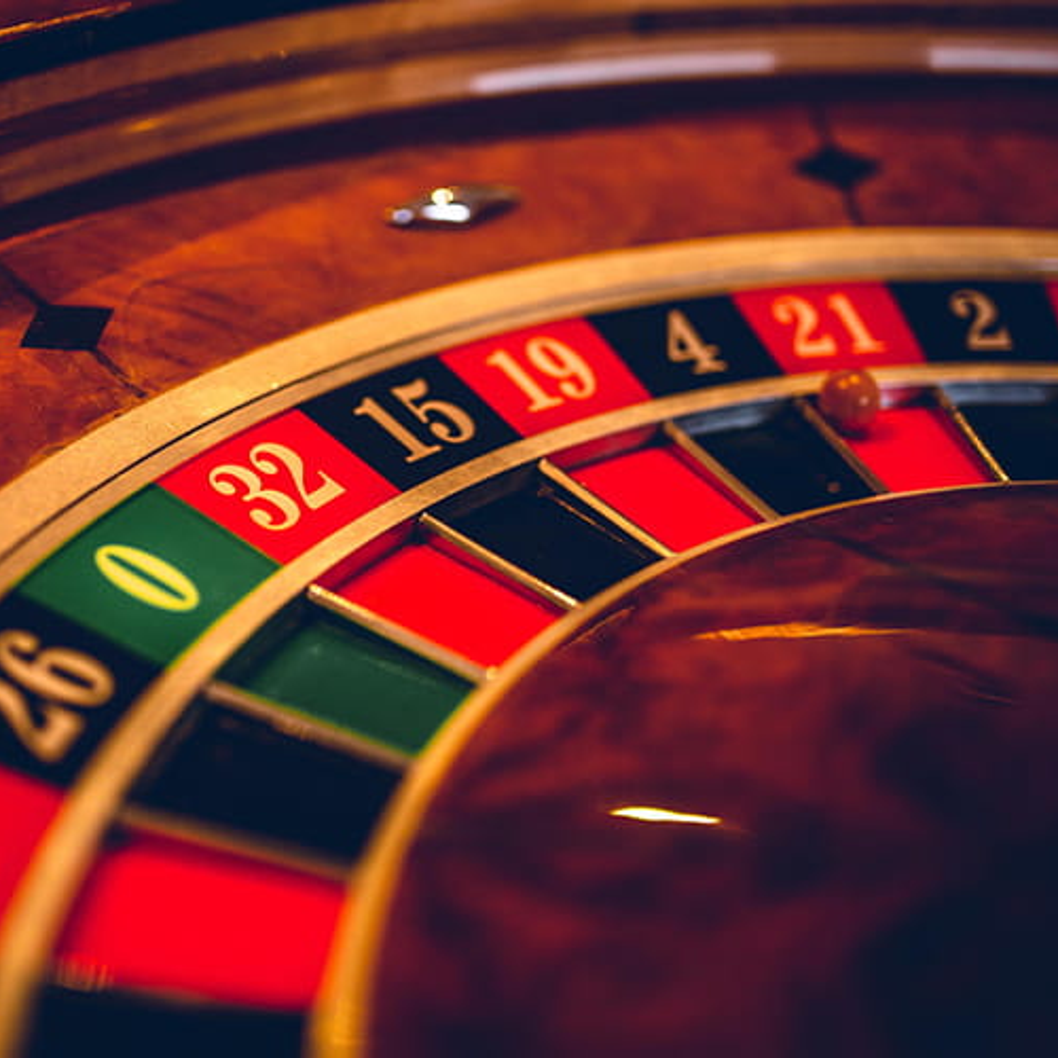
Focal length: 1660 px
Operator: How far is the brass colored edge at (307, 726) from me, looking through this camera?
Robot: The camera is 310 millimetres from the brass colored edge at (307, 726).
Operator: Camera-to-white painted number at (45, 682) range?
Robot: About 311 millimetres.
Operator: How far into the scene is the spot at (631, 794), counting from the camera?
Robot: The camera is 302 millimetres from the spot at (631, 794).
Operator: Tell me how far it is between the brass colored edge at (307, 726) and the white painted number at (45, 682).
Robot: Around 50 millimetres, point to point.
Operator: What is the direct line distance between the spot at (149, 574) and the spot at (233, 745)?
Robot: Best guess: 46 millimetres.
